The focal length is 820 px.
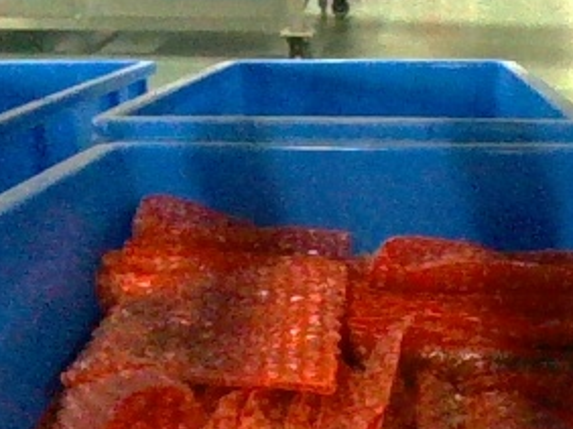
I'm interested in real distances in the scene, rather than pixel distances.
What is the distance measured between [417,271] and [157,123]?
229 millimetres

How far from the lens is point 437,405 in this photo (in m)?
0.398

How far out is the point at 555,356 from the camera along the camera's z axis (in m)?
0.424

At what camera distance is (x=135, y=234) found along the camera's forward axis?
524mm

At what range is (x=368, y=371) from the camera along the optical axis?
1.288 feet

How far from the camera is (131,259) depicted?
0.504m

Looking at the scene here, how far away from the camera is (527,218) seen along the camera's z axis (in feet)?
1.752

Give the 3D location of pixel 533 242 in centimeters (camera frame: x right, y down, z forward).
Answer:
(16.6, 1.9, 53.7)

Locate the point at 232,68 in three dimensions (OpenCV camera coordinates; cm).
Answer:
(-5.9, -16.7, 98.5)

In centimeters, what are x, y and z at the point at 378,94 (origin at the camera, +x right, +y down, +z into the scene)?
(11.1, -14.1, 98.6)

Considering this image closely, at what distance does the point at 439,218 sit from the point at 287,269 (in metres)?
0.127

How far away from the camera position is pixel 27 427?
16.15 inches

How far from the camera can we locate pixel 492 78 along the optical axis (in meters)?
0.970

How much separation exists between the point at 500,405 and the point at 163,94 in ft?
1.441

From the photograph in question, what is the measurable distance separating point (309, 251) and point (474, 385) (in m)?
0.142

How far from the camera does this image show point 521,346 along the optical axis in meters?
0.427
